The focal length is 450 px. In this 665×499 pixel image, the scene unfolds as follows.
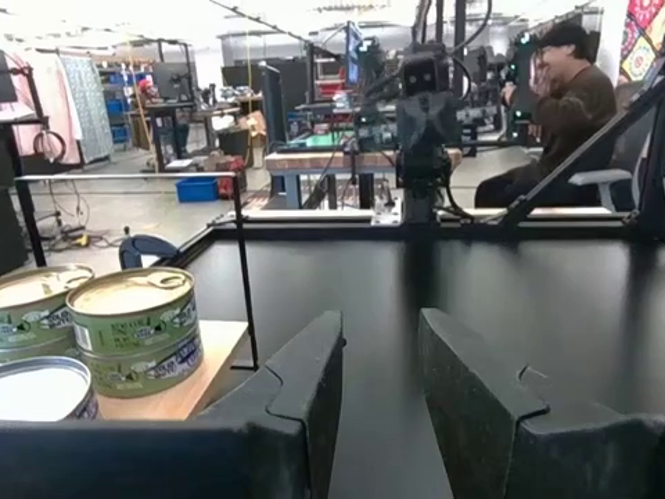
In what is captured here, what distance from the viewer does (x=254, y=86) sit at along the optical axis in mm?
4250

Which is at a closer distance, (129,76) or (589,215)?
(589,215)

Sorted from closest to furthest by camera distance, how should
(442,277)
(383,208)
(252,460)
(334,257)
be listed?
1. (252,460)
2. (442,277)
3. (334,257)
4. (383,208)

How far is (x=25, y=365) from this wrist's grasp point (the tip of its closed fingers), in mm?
239

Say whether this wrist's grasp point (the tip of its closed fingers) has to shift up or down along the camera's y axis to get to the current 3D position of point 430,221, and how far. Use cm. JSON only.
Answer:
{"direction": "up", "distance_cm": 6.7}

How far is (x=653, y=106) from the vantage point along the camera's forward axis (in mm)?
620

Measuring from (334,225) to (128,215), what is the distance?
3.632 meters

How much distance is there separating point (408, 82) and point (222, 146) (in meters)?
3.972

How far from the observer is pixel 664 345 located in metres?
0.406

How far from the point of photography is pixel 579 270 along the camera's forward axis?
1.902 feet

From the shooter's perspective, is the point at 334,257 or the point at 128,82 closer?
the point at 334,257

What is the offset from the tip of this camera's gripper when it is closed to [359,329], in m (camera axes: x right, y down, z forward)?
(0.015, 0.064, 0.363)

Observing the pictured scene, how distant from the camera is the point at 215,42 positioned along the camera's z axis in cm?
413.4

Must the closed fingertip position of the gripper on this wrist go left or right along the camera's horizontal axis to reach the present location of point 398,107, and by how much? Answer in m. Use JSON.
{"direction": "right", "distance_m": 0.066}

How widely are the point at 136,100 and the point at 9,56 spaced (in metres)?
0.994

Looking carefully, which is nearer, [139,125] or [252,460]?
[252,460]

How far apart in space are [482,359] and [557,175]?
2.280 feet

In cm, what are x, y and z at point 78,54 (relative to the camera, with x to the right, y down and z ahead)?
(-225.8, -173.0, 403.6)

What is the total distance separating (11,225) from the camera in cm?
329.6

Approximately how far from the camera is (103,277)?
35.3 centimetres

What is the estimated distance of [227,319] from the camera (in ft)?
1.685

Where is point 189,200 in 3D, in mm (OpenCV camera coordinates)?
(-1396, -479, 4424)

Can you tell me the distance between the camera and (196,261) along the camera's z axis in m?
0.704

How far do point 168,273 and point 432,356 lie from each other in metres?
0.314

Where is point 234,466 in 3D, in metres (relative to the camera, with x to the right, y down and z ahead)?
(-0.007, 0.016, 0.034)

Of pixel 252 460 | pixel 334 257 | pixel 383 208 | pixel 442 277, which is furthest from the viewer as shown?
pixel 383 208

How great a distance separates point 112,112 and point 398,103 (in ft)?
15.107
